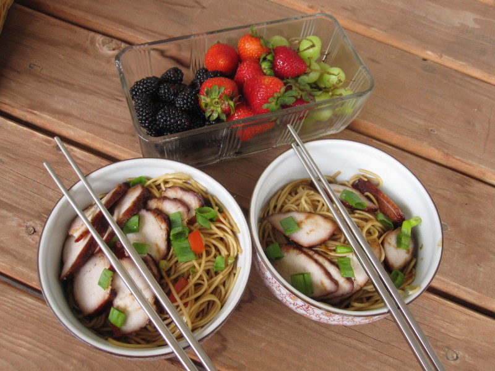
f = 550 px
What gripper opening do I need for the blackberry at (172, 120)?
Approx. 2.2 centimeters.
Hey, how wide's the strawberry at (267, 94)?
Approx. 3.1 centimeters.
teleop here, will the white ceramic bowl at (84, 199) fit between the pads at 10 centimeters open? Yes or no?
No.
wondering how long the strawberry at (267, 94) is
Approx. 4.4 centimeters.
